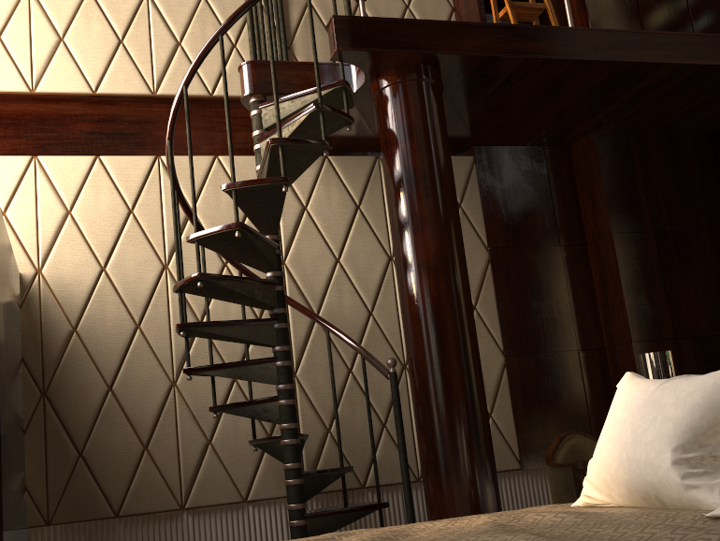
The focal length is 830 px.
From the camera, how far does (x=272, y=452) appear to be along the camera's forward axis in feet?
12.0

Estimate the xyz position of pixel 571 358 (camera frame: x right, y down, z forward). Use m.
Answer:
(1.18, 0.49, 4.70)

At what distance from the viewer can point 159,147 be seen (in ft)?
14.2

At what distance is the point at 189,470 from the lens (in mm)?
3895

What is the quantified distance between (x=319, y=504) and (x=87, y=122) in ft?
7.49

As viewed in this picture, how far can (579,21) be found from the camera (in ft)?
15.8

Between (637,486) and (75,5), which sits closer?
(637,486)

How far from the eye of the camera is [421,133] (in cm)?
364

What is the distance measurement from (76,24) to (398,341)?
2.36 metres

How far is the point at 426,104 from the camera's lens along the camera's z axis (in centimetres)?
368

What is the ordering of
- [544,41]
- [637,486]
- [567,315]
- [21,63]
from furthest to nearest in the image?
[567,315]
[21,63]
[544,41]
[637,486]

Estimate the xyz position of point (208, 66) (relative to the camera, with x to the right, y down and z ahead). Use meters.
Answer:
(-0.81, -1.09, 4.42)

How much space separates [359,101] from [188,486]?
2.01 metres

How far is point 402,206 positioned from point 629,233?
1.73 metres

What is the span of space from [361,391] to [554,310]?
124 cm

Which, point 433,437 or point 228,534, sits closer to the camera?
point 433,437

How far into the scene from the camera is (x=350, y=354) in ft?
14.1

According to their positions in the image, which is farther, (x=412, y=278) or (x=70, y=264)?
(x=70, y=264)

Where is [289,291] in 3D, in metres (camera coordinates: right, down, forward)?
(-0.37, 0.11, 4.27)

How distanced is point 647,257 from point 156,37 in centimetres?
294

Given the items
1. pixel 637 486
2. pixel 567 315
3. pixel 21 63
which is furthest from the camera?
pixel 567 315

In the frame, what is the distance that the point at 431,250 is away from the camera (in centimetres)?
353

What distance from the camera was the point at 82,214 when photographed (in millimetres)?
4020
